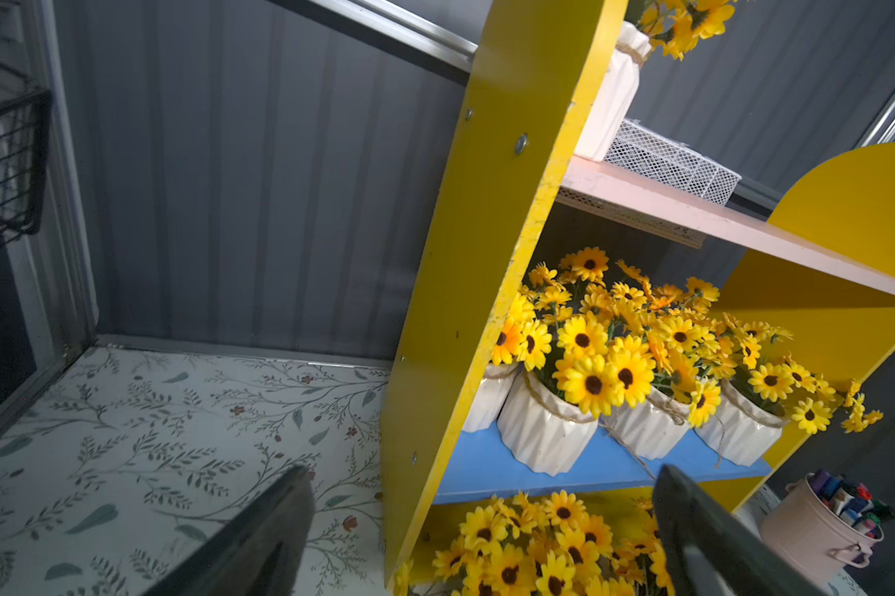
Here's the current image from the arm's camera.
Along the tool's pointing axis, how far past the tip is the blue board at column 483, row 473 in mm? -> About 150 millimeters along the axis.
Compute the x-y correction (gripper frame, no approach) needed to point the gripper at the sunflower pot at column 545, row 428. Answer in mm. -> The alignment correction needed for the sunflower pot at column 545, row 428 in gripper coordinates is 59 millimeters to the right and 169 millimeters down.
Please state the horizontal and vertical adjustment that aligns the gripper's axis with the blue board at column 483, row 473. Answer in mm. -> To center the blue board at column 483, row 473 on the tool axis, the gripper moves 2 millimeters to the right and 202 millimeters down.
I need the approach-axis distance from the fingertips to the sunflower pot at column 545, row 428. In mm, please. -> Around 169 millimeters to go.
